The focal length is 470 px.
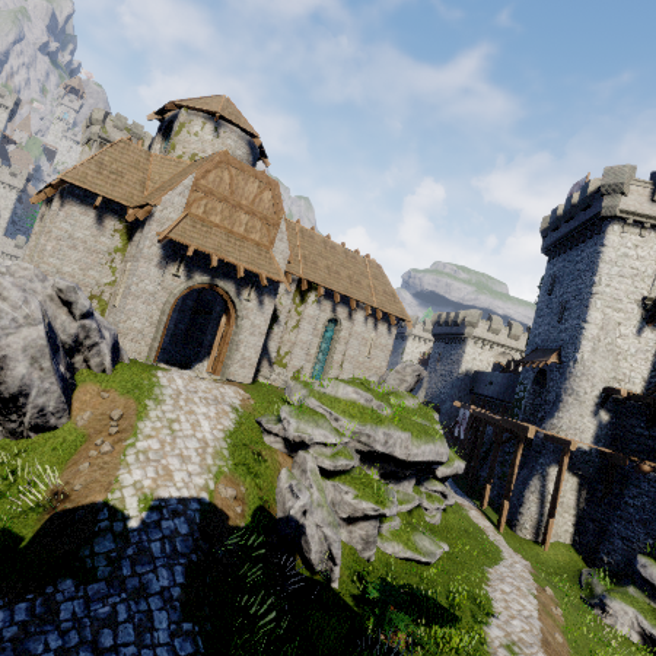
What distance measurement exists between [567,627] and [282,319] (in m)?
17.0

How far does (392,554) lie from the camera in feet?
55.1

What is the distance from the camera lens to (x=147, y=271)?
17394 millimetres

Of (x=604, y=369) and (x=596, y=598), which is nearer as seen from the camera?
(x=596, y=598)

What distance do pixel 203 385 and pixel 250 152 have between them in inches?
500

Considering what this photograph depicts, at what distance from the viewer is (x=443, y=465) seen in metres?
24.0

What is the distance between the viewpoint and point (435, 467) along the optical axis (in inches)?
851

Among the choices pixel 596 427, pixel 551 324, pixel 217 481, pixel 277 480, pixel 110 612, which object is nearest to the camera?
pixel 110 612

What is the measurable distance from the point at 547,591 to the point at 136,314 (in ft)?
63.7

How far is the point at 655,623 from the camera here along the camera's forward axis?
66.8ft

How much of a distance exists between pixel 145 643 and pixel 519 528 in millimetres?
25031

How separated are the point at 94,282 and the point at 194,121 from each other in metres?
9.16

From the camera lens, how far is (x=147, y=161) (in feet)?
67.9

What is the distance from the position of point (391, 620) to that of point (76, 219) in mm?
17625

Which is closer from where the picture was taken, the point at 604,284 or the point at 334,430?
the point at 334,430

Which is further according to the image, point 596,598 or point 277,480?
point 596,598

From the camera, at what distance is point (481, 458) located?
39.2 metres

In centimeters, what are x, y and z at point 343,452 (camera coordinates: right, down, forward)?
(45, 423, 1648)

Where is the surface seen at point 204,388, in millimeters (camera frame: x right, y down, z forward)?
(-4673, 2216, 17331)

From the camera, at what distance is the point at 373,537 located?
15789mm

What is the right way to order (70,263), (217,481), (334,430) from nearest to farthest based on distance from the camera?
(217,481), (334,430), (70,263)

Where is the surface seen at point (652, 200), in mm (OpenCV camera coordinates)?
(19518, -7860, 29457)

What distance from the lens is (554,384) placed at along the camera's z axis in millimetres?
32134
